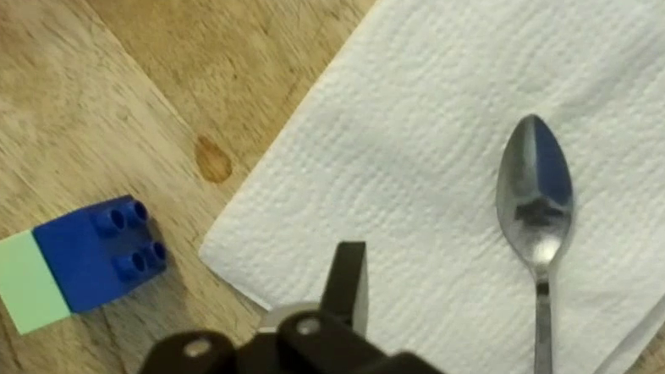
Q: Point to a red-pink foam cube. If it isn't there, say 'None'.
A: None
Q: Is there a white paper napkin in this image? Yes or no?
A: Yes
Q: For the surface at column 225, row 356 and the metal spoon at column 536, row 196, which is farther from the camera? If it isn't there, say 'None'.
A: The metal spoon at column 536, row 196
